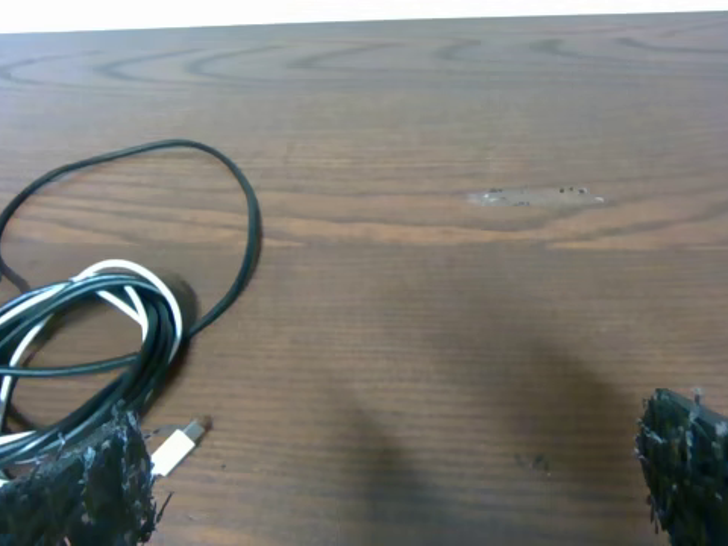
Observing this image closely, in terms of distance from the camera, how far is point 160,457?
0.206m

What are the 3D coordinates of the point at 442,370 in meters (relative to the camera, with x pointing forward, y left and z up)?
(0.226, -0.036, -0.045)

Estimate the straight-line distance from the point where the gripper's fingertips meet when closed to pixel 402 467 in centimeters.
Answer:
11.1

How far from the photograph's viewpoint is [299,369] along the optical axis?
232 mm

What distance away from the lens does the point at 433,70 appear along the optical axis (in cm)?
43.8

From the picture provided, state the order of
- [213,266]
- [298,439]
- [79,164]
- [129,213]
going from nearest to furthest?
[298,439]
[213,266]
[129,213]
[79,164]

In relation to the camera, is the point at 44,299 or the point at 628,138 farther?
the point at 628,138

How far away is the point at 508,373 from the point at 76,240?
0.267 meters

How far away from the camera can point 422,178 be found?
328 mm

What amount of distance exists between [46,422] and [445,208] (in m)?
0.235

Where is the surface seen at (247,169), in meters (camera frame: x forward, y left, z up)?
(0.348, 0.081, 0.073)

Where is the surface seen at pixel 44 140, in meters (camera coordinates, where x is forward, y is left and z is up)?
(0.397, 0.254, 0.106)

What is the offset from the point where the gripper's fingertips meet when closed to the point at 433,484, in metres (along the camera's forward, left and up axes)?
(0.096, -0.024, -0.048)

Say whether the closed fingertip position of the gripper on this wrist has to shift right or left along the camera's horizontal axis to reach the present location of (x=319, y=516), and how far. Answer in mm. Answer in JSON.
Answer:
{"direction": "left", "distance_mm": 20}

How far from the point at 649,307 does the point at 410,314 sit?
0.120m

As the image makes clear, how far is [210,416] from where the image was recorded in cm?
21.9

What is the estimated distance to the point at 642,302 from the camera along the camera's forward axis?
244 millimetres

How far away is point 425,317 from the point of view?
0.812ft

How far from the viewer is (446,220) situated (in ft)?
0.974

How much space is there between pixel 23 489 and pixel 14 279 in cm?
26.7

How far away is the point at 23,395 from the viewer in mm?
234

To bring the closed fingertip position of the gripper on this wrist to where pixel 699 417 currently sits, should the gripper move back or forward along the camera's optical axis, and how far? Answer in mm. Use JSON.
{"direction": "back", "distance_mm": 21}

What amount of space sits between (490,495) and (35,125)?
0.446m

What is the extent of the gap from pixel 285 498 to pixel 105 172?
279mm

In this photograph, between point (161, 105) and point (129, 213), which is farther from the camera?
point (161, 105)

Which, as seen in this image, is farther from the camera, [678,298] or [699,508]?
[678,298]

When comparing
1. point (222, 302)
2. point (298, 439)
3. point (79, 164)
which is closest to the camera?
point (298, 439)
